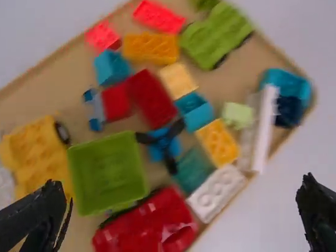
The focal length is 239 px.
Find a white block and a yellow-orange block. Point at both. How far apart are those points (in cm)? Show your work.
White block: at (216, 191), depth ≈ 25.7 cm
Yellow-orange block: at (217, 142), depth ≈ 26.4 cm
Offset in the image plane ≈ 5.3 cm
Depth offset = 26.4 - 25.7 = 0.7 cm
Distance = sqrt(offset in the image plane^2 + depth offset^2) = sqrt(5.3^2 + 0.7^2) = 5.3 cm
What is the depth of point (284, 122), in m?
0.286
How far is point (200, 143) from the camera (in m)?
0.274
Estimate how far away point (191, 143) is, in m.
0.276
